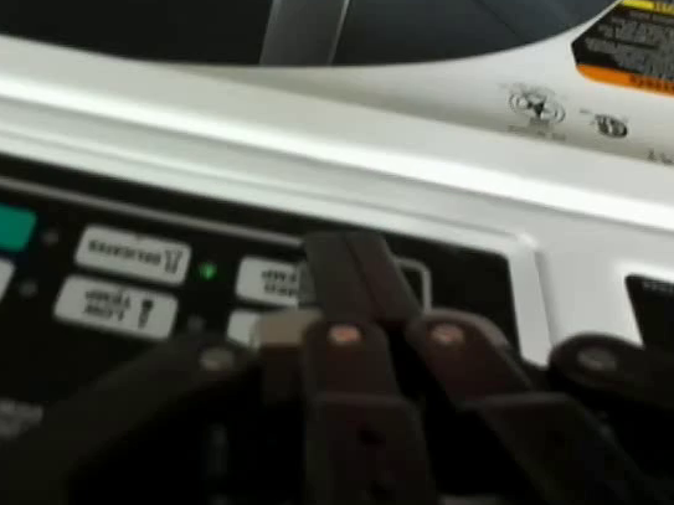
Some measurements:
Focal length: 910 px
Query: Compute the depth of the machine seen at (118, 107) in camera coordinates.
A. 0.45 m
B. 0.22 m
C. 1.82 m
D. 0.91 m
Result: B. 0.22 m
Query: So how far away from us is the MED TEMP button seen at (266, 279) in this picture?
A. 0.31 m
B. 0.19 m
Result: B. 0.19 m
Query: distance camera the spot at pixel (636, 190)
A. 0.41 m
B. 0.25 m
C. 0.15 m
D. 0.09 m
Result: B. 0.25 m
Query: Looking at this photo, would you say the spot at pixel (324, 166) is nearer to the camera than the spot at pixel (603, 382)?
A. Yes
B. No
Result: B. No
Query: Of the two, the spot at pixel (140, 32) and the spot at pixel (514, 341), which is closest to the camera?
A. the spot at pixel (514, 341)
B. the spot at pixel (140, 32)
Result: A. the spot at pixel (514, 341)
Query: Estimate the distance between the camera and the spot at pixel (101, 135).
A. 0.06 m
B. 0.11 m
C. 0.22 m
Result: C. 0.22 m
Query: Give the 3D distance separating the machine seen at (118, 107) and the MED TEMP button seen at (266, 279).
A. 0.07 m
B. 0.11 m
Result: A. 0.07 m
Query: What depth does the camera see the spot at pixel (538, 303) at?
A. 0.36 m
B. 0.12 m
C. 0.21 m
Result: C. 0.21 m
